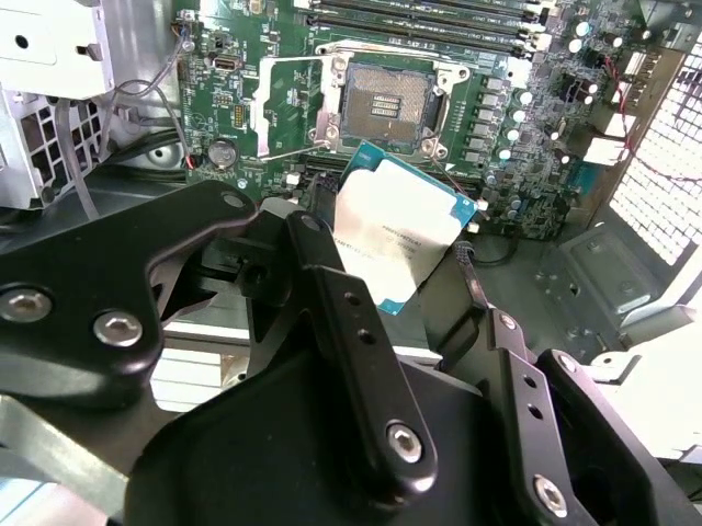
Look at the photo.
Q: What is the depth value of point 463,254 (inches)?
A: 5.7 in.
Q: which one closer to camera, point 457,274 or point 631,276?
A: Point 457,274.
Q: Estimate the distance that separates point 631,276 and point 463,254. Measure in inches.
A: 6.7 in.
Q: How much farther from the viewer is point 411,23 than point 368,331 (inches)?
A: 7.6 in.
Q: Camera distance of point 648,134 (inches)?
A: 10.7 in.
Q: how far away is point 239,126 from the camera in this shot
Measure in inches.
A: 12.3 in.
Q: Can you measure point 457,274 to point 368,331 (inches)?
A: 2.6 in.
